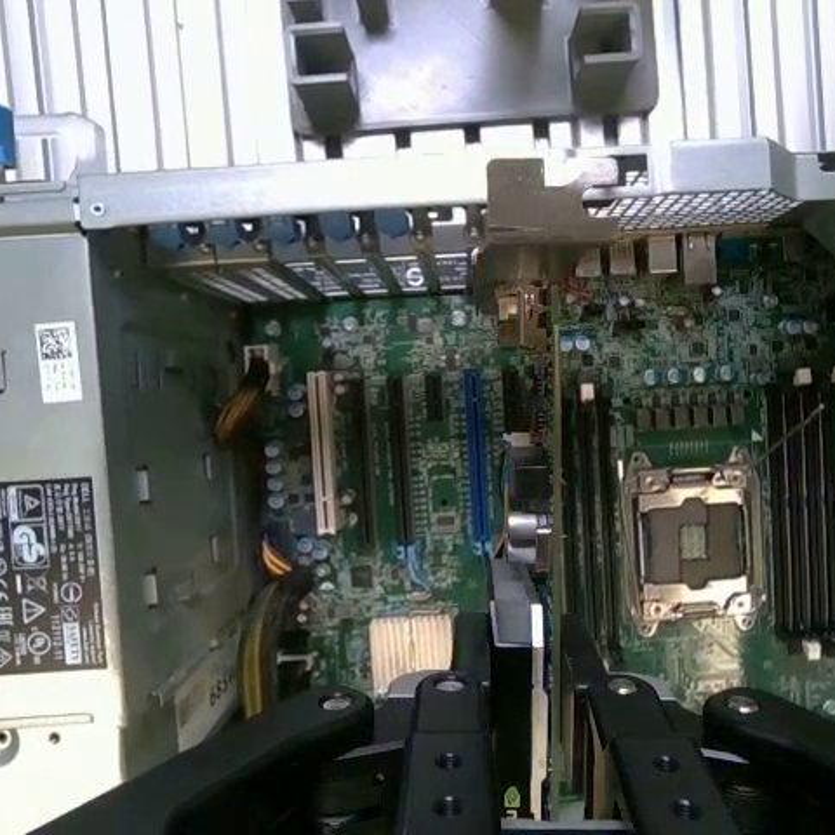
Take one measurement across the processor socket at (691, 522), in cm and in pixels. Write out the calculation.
Actual size ≈ 8.0 cm
Edge pixels: (689, 469), (696, 615)
Size in pixels = √((696 - 689)² + (615 - 469)²) = 146 px
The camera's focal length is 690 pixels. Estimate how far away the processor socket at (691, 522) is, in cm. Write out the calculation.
Depth = focal length · actual size / size in pixels = 690 · 8.0 / 146 = 37.8 cm
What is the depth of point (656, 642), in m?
0.377
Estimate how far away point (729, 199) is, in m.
0.239
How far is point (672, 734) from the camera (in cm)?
10.0
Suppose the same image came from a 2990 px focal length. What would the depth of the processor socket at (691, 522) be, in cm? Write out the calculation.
Depth = focal length · actual size / size in pixels = 2990 · 8.0 / 146 = 163.8 cm
